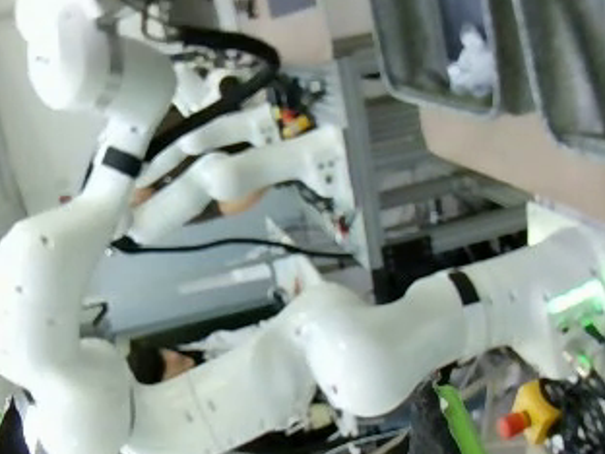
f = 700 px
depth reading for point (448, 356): 0.844 metres
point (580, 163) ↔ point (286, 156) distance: 1.427 metres
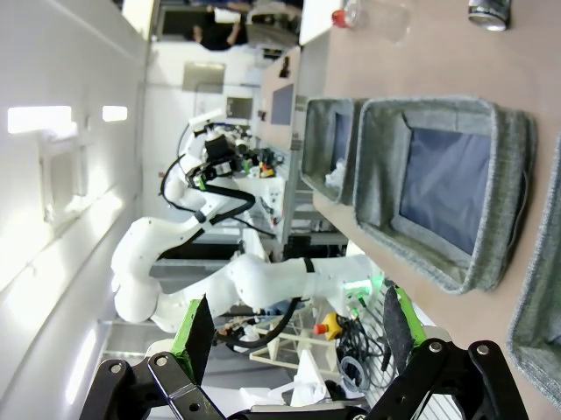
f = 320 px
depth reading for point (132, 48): 4.258 metres
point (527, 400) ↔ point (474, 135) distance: 0.342 metres
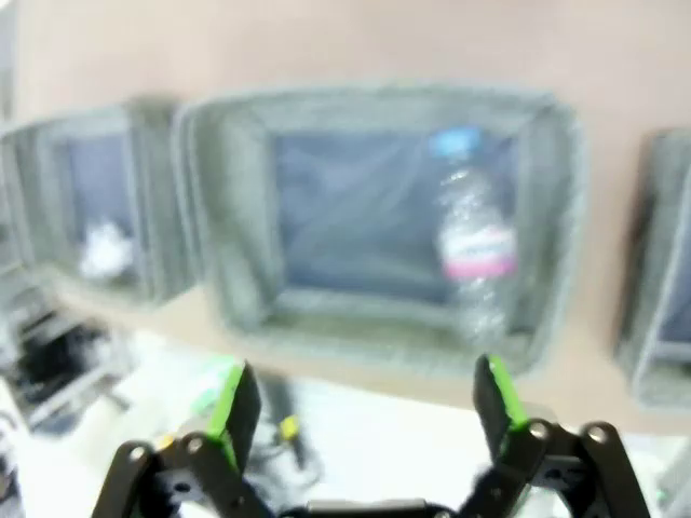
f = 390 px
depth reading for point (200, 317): 0.468 metres
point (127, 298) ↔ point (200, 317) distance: 0.099 metres
